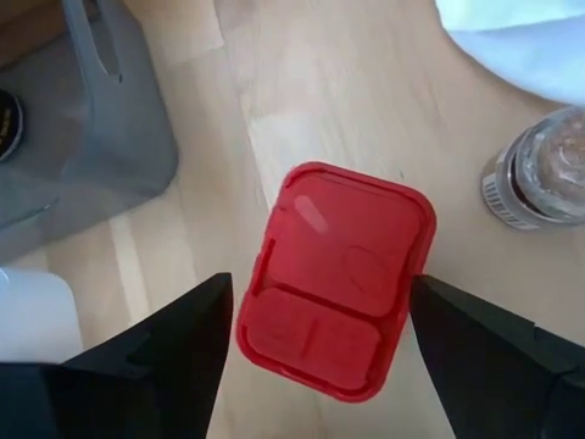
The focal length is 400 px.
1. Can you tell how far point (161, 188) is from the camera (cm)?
21.5 centimetres
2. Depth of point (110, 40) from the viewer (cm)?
17.9 centimetres
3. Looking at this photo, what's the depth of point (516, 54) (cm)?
17.3 centimetres
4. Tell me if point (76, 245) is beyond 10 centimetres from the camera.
Yes
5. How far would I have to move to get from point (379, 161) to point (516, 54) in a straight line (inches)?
2.8 inches
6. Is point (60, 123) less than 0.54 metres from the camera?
Yes
